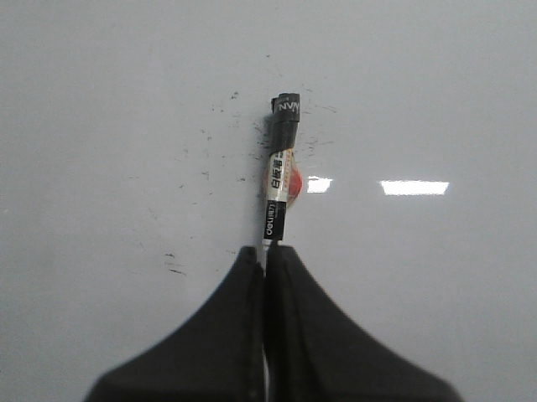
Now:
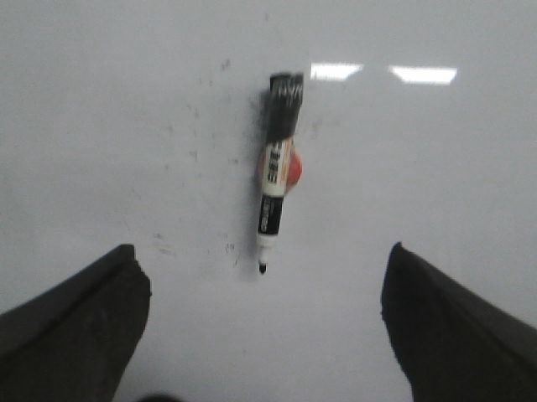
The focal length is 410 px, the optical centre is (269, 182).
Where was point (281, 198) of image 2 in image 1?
[284, 203]
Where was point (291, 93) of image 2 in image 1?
[290, 108]
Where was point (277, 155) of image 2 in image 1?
[279, 162]
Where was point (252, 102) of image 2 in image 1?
[257, 126]
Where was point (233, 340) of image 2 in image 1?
hidden
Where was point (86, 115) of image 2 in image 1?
[111, 144]
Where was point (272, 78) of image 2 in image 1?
[273, 100]
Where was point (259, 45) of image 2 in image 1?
[262, 79]
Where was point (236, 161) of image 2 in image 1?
[243, 179]
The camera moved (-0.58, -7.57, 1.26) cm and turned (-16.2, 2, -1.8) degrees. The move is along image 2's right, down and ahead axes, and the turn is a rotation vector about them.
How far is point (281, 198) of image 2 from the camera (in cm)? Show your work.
Match in image 1: (284, 203)
Lens distortion: small
Corrected for the turn = (284, 203) rotated by (16.2, -2, 1.8) degrees = (271, 86)
Shift in y = 86 - 198 = -112 px
Pixels from centre = 86 - 182 = -96 px
Depth = (focal length * move down - pixels from centre * move ahead) / shift = (410 * (-7.57) - (-96) * 1.26) / (-112) = (-3103.7 - (-120.96)) / (-112) = -2982.74 / (-112) = 26.6 cm
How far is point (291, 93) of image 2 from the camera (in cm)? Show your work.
Match in image 1: (290, 108)
Lens distortion: small
Corrected for the turn = (290, 108) rotated by (16.2, -2, 1.8) degrees = (281, -21)
Shift in y = -21 - 93 = -114 px
Pixels from centre = -21 - 182 = -203 px
Depth = (focal length * move down - pixels from centre * move ahead) / shift = (410 * (-7.57) - (-203) * 1.26) / (-114) = (-3103.7 - (-255.78)) / (-114) = -2847.92 / (-114) = 25.0 cm
